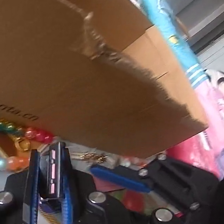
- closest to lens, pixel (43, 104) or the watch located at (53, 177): the watch located at (53, 177)
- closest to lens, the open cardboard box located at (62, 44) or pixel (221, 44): the open cardboard box located at (62, 44)
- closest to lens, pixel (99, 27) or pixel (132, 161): pixel (132, 161)
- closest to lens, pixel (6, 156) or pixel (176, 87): pixel (6, 156)
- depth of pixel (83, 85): 141 millimeters
